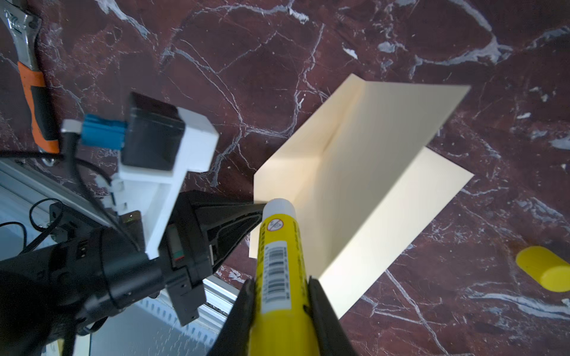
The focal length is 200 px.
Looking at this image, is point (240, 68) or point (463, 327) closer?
point (240, 68)

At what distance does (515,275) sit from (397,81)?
21.3cm

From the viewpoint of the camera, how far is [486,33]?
147 mm

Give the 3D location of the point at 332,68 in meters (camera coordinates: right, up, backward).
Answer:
(0.046, 0.087, -0.176)

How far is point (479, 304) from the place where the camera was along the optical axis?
0.695 ft

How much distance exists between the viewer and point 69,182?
292mm

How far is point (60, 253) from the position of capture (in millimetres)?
134

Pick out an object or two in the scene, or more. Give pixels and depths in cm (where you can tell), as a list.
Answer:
- small yellow plastic glue stick [278, 268]: 8.7 cm
- cream paper envelope [370, 172]

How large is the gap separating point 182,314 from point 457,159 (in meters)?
0.25

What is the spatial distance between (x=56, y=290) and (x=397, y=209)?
0.27 metres

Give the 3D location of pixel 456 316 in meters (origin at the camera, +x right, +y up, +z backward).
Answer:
(0.196, -0.147, -0.222)

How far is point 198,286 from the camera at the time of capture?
0.473 ft

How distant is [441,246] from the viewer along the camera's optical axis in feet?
0.66

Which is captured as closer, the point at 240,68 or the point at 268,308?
the point at 268,308

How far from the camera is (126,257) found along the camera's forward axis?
0.452ft

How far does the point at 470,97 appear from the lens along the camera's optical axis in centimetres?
16.1

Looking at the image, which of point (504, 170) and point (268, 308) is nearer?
point (268, 308)

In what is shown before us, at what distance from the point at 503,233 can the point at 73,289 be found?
0.34 metres
